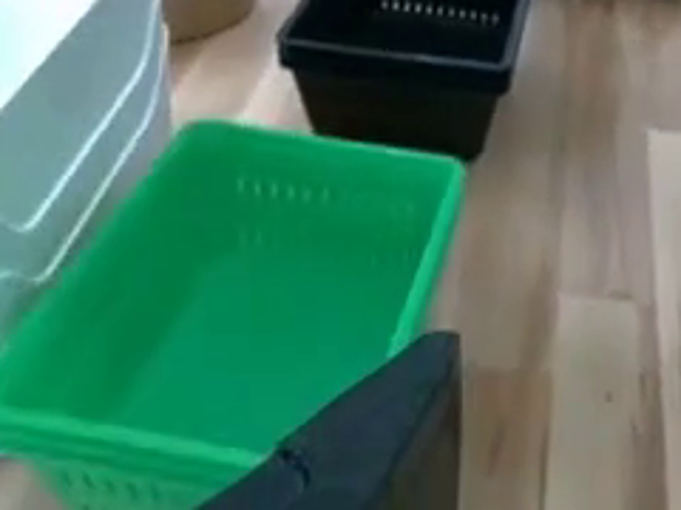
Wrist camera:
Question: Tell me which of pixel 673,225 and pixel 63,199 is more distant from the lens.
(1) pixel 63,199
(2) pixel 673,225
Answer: 2

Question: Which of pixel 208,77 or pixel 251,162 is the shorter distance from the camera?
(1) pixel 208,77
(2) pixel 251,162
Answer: 2

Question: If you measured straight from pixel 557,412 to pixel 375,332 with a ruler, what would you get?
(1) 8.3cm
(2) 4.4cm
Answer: 1

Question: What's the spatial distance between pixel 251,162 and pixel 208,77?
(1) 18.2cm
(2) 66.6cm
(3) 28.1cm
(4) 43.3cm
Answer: 1

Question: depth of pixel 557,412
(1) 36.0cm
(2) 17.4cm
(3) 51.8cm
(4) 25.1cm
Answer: 1

